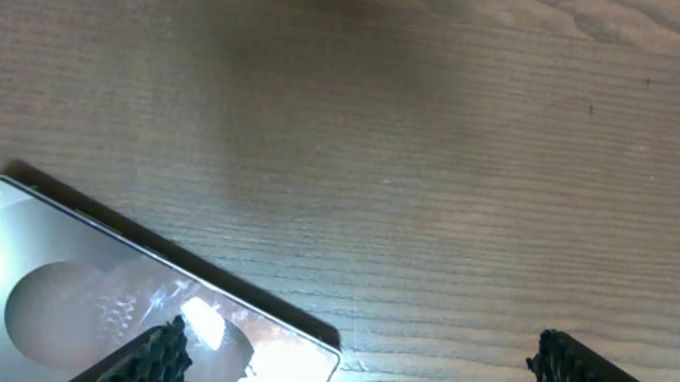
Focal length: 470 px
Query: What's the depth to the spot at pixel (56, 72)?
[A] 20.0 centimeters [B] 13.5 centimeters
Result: [A]
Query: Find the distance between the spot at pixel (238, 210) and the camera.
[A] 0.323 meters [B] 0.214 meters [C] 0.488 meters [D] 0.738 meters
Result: [B]
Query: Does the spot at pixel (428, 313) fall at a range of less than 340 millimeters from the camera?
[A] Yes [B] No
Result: [A]
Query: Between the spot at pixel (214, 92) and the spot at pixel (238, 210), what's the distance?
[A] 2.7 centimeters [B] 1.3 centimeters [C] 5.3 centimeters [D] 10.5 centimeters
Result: [C]
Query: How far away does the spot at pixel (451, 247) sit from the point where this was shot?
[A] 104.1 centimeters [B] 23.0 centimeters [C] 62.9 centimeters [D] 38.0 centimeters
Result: [B]
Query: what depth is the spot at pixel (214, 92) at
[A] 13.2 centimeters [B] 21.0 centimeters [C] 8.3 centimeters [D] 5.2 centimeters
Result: [B]
